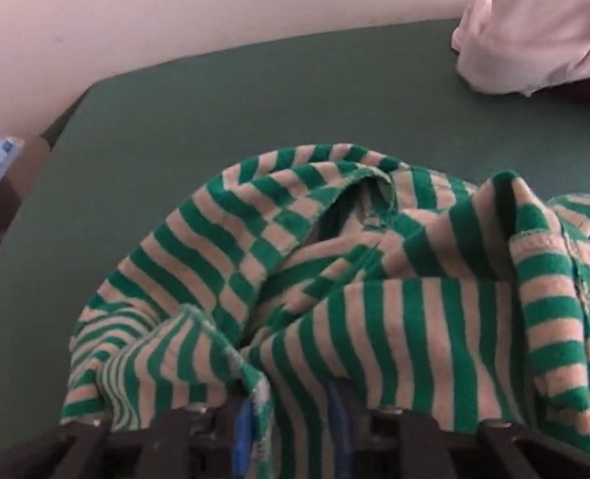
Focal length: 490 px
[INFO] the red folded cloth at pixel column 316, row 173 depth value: not in view
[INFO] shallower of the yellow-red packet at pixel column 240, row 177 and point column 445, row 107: yellow-red packet not visible
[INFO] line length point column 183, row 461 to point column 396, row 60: 47.8 centimetres
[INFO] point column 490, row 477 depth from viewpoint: 7.4 centimetres
